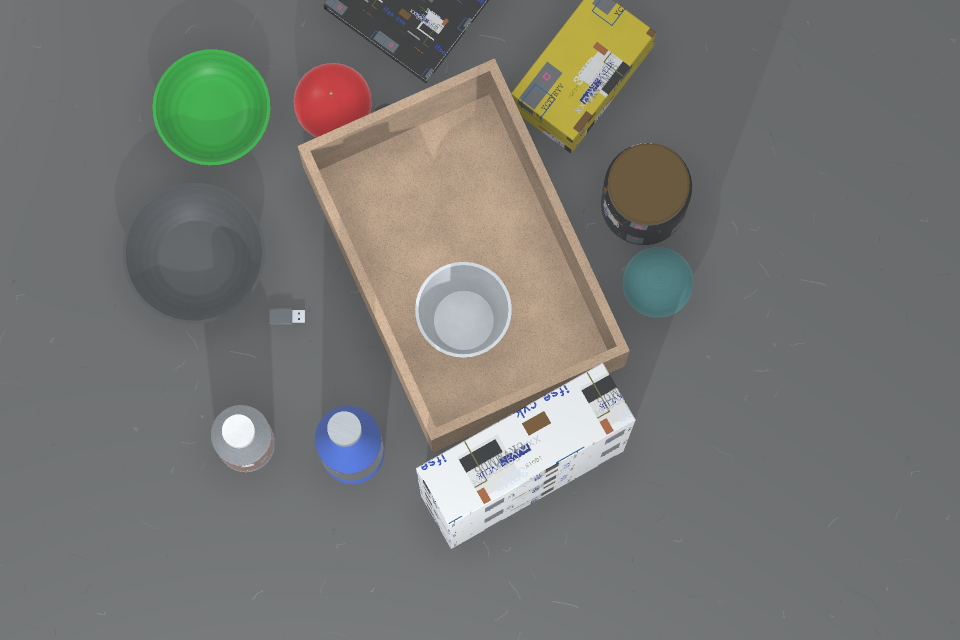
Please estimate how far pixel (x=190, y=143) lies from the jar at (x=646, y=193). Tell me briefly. Close to 0.45 meters.
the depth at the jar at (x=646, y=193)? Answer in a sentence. I'd estimate 3.58 meters.
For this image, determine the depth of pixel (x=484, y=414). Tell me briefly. About 3.56 meters from the camera.
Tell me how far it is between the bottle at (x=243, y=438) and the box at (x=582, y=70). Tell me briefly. Looks like 0.47 meters.
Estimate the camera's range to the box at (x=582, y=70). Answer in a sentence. It's about 3.64 meters away.
